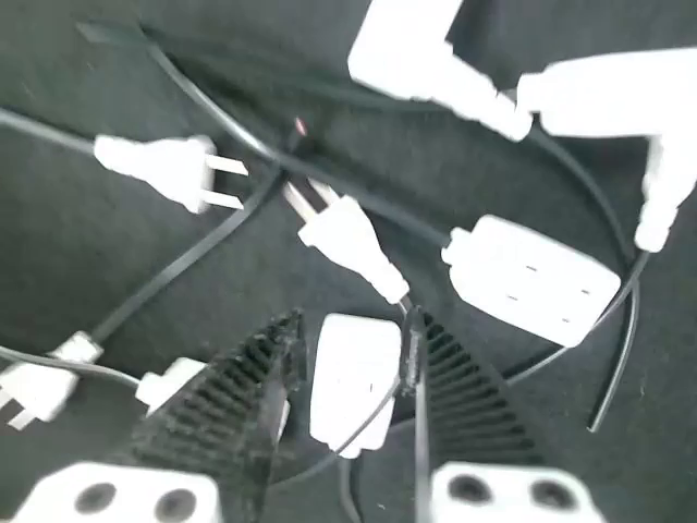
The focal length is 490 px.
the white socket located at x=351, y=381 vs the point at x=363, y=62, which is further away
The white socket located at x=351, y=381
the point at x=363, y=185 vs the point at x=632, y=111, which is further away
The point at x=363, y=185
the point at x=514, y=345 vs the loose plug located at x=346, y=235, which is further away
The point at x=514, y=345
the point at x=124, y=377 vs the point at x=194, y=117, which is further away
The point at x=124, y=377
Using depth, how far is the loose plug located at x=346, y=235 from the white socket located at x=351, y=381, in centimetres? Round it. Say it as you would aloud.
Six centimetres
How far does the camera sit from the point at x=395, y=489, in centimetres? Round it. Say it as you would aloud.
Twenty-two centimetres
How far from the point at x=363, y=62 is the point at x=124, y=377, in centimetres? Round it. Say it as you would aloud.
Sixteen centimetres
